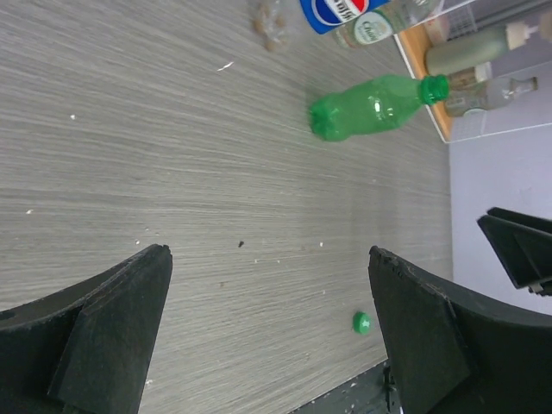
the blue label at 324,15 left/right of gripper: right
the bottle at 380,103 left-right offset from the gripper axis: 118 mm right
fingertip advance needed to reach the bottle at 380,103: 239 mm
